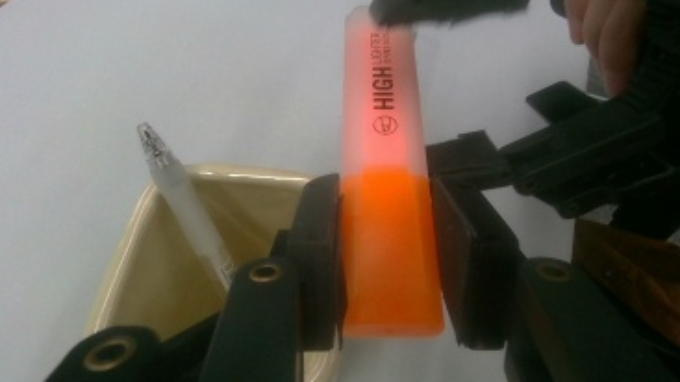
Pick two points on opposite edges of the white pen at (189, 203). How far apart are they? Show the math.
Actual size ≈ 1.0 cm
Endpoints: (173, 212), (199, 198)
Size in pixels = √((199 − 173)² + (212 − 198)²) = 30 px
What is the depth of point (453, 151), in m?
0.14
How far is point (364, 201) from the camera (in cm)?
8.9
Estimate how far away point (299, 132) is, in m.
0.30
